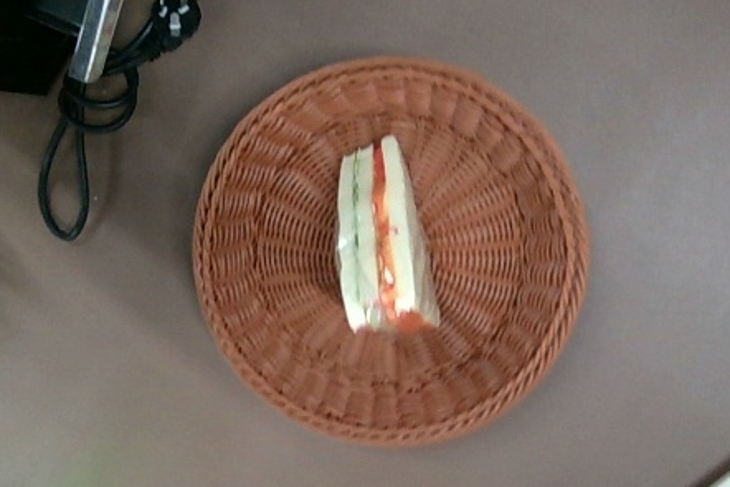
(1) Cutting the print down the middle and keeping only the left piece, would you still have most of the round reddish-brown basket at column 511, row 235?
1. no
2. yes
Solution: 1. no
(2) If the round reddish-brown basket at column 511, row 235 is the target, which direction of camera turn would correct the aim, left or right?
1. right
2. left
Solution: 1. right
